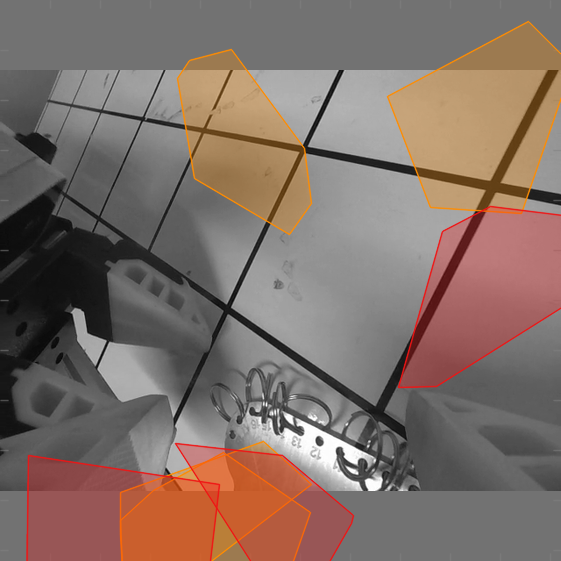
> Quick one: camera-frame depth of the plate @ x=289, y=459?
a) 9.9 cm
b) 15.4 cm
b
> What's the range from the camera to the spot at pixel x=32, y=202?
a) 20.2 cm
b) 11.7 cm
b
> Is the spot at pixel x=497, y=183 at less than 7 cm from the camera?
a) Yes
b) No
b
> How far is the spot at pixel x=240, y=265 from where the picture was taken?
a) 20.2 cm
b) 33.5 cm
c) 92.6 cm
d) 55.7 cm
a
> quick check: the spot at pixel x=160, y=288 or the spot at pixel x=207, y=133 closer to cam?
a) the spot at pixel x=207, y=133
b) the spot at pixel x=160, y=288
b
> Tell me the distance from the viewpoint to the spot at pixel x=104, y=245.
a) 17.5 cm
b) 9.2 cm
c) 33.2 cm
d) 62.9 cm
a
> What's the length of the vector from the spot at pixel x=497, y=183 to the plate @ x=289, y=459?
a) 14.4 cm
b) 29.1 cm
a
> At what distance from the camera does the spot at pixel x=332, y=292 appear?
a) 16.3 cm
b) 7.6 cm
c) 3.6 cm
a
